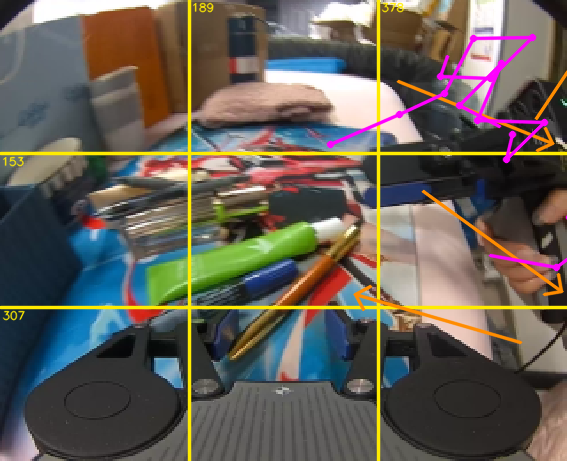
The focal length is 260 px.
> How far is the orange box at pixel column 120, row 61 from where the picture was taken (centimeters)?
33.1 centimetres, roughly.
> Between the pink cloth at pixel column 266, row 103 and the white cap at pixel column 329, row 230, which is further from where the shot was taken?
The pink cloth sits farther back.
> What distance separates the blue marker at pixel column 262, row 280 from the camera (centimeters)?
It's roughly 17.2 centimetres from the lens.
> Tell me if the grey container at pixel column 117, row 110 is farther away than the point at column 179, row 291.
yes
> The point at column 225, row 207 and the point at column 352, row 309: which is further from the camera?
The point at column 225, row 207 sits farther back.
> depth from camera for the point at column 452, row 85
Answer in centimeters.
Estimated at 94.9 centimetres.
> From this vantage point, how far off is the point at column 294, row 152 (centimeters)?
Approximately 33.7 centimetres.
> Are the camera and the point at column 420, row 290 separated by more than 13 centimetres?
yes
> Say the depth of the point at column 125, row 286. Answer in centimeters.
About 17.9 centimetres.
